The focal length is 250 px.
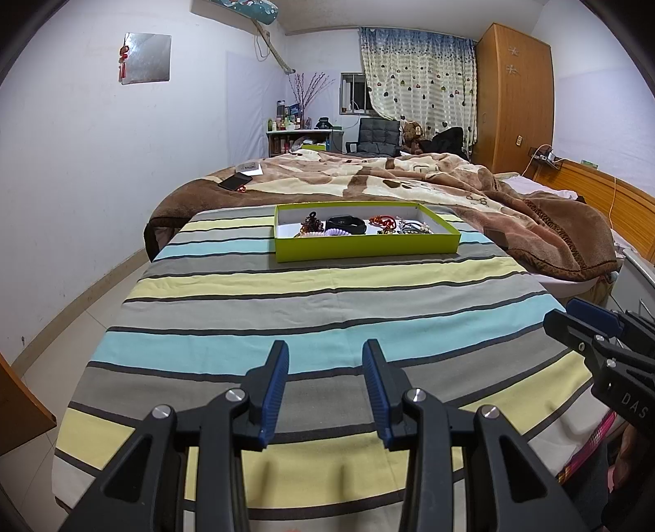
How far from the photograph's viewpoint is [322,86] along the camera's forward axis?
2.40 m

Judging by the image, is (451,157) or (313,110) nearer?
(451,157)

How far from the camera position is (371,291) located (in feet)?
0.89

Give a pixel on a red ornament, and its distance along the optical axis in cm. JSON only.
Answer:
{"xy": [381, 222], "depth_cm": 43.1}

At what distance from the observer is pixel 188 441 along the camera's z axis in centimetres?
5.8

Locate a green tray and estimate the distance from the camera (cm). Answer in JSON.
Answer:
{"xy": [364, 244], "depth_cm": 33.0}

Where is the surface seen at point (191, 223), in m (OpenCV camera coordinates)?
(-0.272, -0.089, 0.451)

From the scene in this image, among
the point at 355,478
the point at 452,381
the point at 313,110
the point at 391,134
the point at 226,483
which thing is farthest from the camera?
the point at 313,110

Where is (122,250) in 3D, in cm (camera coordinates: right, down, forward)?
(-122.9, -11.5, 115.0)

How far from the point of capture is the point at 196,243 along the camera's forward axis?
0.37m

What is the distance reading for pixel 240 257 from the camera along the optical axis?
0.33 metres

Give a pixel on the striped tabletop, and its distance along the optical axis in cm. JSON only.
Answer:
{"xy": [286, 312], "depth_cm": 24.1}

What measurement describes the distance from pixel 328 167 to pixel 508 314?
3.619 ft

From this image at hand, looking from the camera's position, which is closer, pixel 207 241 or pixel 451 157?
pixel 207 241

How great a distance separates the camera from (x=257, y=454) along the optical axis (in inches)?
4.66

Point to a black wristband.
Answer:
(346,225)

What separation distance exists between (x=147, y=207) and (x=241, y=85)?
143.5 cm

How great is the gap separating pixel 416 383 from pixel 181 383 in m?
0.18

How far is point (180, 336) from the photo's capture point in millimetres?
202

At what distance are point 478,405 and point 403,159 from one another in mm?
1619

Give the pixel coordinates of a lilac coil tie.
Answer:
(327, 233)

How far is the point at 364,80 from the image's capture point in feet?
7.41
